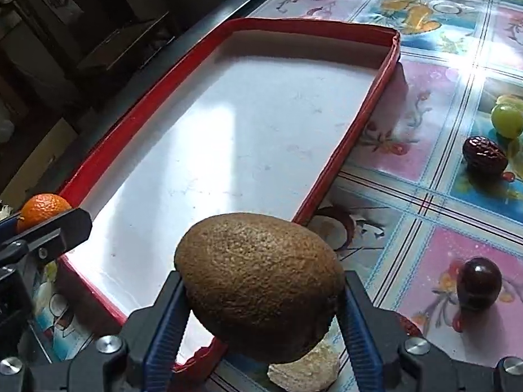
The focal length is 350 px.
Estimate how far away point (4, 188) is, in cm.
131.7
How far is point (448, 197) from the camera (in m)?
0.190
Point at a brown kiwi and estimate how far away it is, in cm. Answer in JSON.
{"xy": [263, 283], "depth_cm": 9.7}
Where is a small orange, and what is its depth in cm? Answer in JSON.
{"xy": [40, 206], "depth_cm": 15.8}
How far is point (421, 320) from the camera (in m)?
0.156
